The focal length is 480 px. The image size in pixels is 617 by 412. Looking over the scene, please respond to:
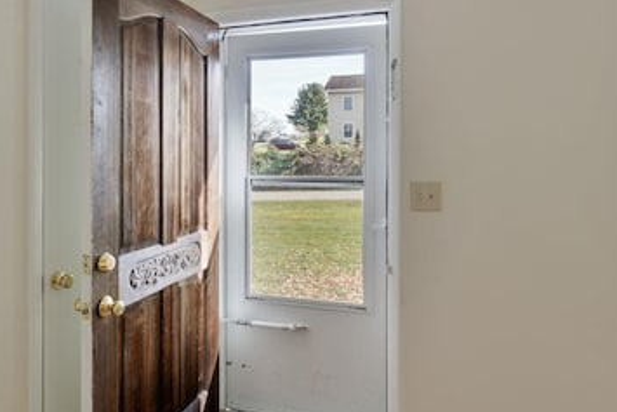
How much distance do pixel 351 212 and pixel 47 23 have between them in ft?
4.86

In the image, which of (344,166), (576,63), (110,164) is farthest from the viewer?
(344,166)

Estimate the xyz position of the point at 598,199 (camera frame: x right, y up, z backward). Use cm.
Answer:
(116, 3, -188)

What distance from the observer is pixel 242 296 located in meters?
2.57

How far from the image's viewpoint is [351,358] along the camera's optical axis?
242 cm

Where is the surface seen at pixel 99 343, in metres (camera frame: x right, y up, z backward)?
(-0.66, -0.43, -1.58)

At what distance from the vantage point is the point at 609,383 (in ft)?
6.32

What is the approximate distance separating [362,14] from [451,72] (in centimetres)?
50

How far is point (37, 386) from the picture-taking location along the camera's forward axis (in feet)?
5.37

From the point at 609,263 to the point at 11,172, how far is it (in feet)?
7.12

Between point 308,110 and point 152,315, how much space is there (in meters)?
1.18

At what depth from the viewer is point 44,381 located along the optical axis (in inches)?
66.0

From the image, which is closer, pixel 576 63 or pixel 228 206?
pixel 576 63

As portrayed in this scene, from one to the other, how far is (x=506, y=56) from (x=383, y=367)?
5.04 feet

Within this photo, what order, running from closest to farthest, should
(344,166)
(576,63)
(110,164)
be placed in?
(110,164), (576,63), (344,166)

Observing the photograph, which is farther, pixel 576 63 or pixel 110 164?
pixel 576 63

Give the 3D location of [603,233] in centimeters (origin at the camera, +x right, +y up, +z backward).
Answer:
(118, -11, -189)

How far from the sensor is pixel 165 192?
1.92 metres

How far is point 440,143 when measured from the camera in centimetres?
207

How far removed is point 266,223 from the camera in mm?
2504

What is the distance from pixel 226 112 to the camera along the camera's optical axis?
2501mm

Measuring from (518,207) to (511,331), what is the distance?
1.70 ft

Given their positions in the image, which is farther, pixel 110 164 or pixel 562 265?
pixel 562 265
